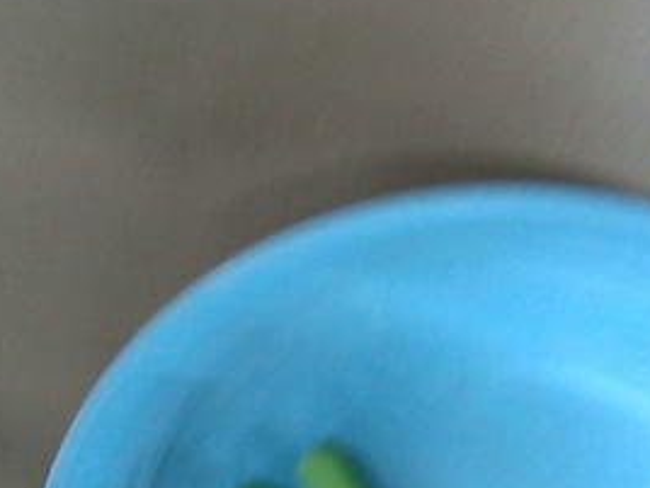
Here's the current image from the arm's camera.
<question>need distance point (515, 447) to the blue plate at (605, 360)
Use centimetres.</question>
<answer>Around 2.6 centimetres, point to point.</answer>
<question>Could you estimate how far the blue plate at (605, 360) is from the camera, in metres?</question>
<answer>0.178 metres, roughly.</answer>
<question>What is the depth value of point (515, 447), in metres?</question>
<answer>It's roughly 0.187 metres from the lens.</answer>
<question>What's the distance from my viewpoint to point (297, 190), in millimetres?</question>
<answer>Looks like 193 millimetres.</answer>
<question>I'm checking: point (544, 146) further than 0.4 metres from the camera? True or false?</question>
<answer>False</answer>
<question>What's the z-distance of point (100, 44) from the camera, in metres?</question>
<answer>About 0.195 metres from the camera.</answer>
